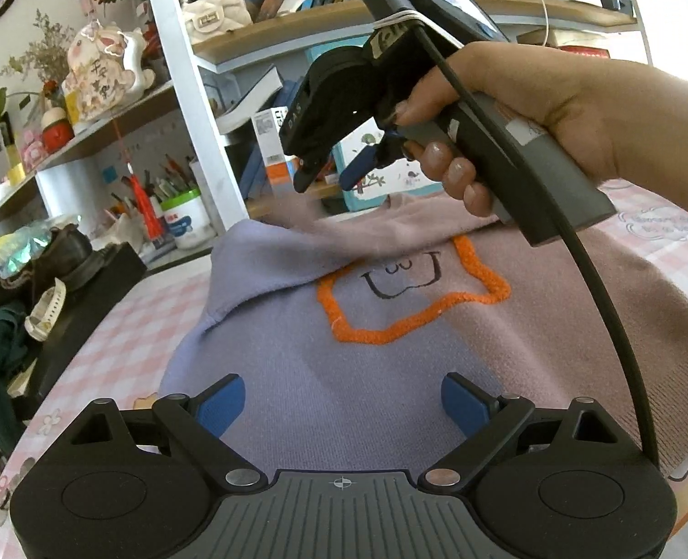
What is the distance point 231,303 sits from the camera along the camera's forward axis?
0.930 feet

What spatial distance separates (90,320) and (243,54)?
50.2cm

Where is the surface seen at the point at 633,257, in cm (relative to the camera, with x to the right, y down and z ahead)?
(22.2, -2.0, 19.1)

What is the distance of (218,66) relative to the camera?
0.50 m

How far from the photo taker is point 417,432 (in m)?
0.14

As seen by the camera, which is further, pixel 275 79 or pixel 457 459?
pixel 275 79

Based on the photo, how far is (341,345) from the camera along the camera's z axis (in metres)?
0.21

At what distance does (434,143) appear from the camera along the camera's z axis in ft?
0.51

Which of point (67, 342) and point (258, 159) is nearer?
point (67, 342)

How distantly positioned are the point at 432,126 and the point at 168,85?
19.80 inches

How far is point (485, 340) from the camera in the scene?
0.549 feet

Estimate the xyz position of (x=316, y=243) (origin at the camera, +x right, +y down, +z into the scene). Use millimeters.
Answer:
(-25, -34, 320)

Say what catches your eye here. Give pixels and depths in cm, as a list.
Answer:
- sweater [343,345]: 21.4 cm
- white tub [186,217]: 54.6 cm

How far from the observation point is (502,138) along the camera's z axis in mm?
109

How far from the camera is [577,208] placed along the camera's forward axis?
0.332 feet

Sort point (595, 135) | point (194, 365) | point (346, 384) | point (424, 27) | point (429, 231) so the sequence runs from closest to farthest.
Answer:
point (595, 135) < point (424, 27) < point (346, 384) < point (194, 365) < point (429, 231)

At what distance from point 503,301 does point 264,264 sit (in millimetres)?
212

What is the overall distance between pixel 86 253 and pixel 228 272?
0.30 meters
